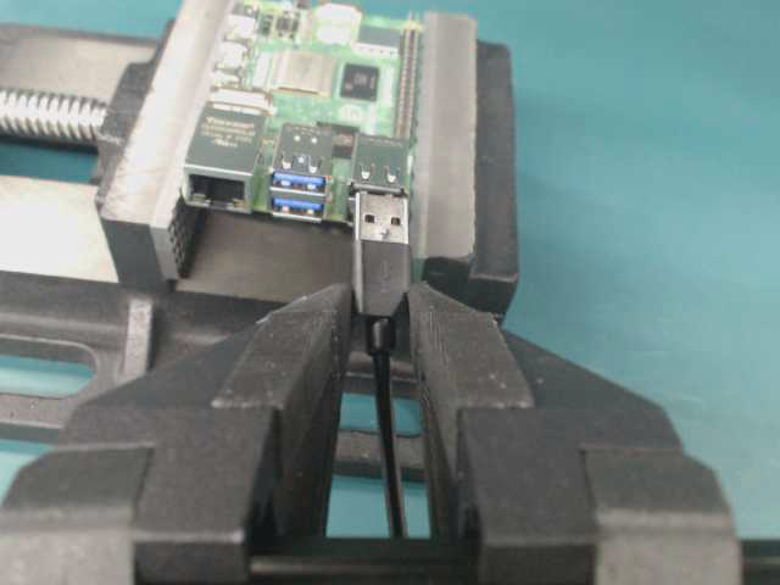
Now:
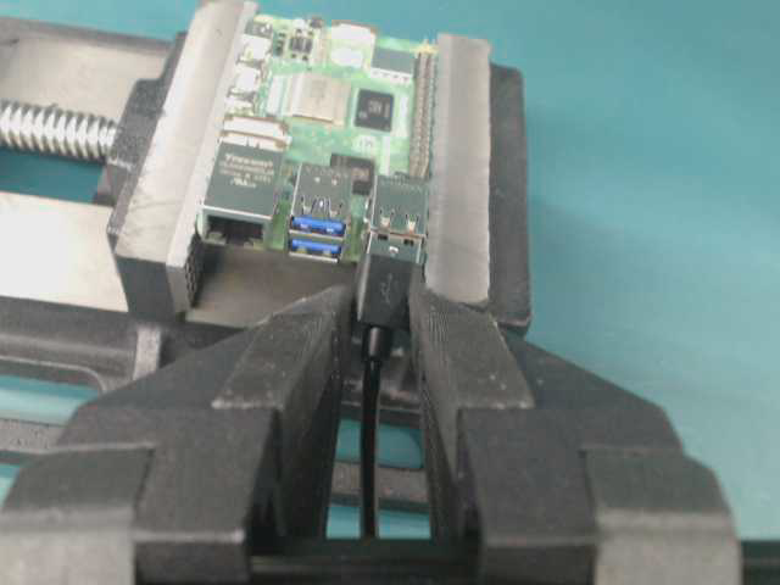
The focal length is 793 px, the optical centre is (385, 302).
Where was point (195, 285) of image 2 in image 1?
[183, 254]
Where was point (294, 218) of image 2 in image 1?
[274, 175]
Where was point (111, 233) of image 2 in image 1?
[98, 201]
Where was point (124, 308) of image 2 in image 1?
[114, 279]
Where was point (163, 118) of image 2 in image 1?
[152, 94]
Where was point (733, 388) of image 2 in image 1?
[737, 356]
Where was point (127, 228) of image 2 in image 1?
[112, 194]
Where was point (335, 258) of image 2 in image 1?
[319, 217]
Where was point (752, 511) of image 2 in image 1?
[760, 475]
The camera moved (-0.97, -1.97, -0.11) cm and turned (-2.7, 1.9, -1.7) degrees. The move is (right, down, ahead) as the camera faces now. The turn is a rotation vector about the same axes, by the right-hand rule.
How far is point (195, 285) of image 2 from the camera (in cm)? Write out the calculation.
Same point in image 1: (183, 254)
Lens distortion: small
Corrected for the turn = (183, 254) rotated by (2.7, -1.9, 1.7) degrees = (156, 209)
Parallax in y = 209 - 285 = -76 px
Pixels from centre = 209 - 302 = -93 px
Depth = (focal length * move down - pixels from centre * move ahead) / parallax = (793 * (-1.97) - (-93) * (-0.11)) / (-76) = (-1562.21 - 10.23) / (-76) = -1572.44 / (-76) = 20.7 cm
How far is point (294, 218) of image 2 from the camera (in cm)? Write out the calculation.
Same point in image 1: (274, 175)
Lens distortion: small
Corrected for the turn = (274, 175) rotated by (2.7, -1.9, 1.7) degrees = (250, 132)
Parallax in y = 132 - 218 = -86 px
Pixels from centre = 132 - 302 = -170 px
Depth = (focal length * move down - pixels from centre * move ahead) / parallax = (793 * (-1.97) - (-170) * (-0.11)) / (-86) = (-1562.21 - 18.7) / (-86) = -1580.91 / (-86) = 18.4 cm
